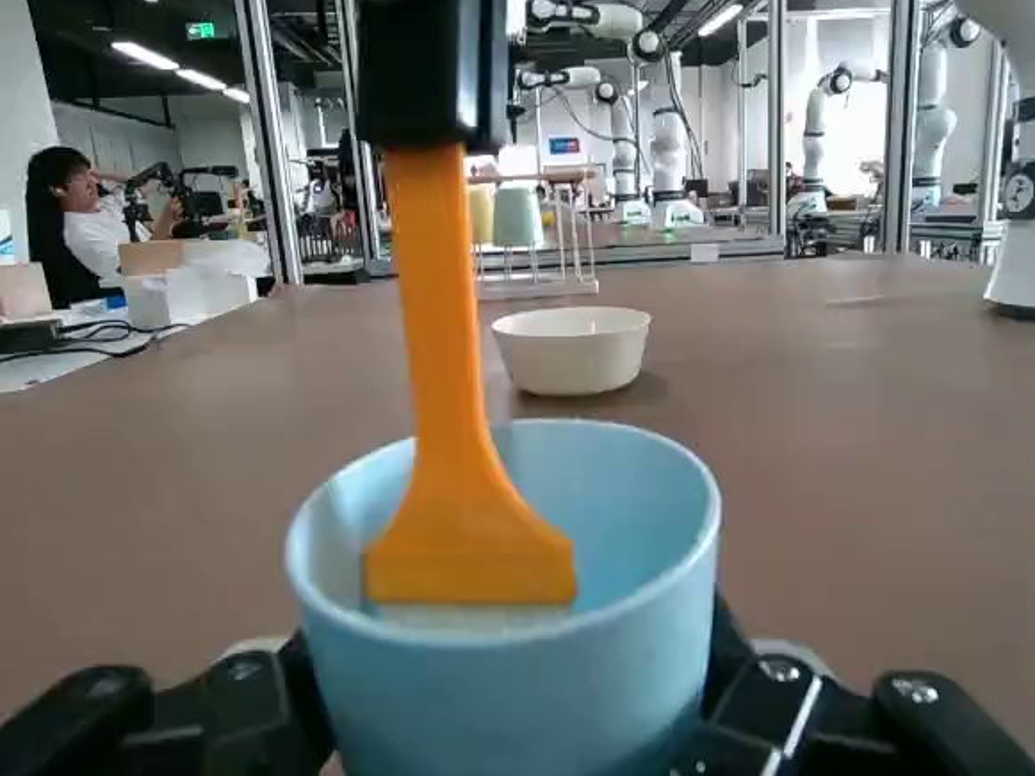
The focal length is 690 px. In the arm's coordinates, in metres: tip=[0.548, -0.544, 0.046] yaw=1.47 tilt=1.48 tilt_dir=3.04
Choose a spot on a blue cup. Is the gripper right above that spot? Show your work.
Blue cup: pixel (576, 696)
Going straight down, the gripper lands at: (536, 588)
Offset right in the image ≈ 0.010 m
Offset up in the image ≈ -0.062 m
Image right, in the arm's axes = (cos(yaw), sin(yaw)) = (cos(1.47), sin(1.47)) = (0.101, 0.995)
Image up, in the arm's axes = (-sin(yaw), cos(yaw)) = (-0.995, 0.101)
Move = offset right * image right + offset up * image up = 0.010 * (0.101, 0.995) + (-0.062) * (-0.995, 0.101) = (0.063, 0.004) m
New position = tip + move = (0.548, -0.544) + (0.063, 0.004) = (0.611, -0.540) m
Distance to move = sqrt(0.063^2 + 0.004^2) = 0.063 m
Lined up (within 0.02 m)? 0.063 >= 0.02, so no
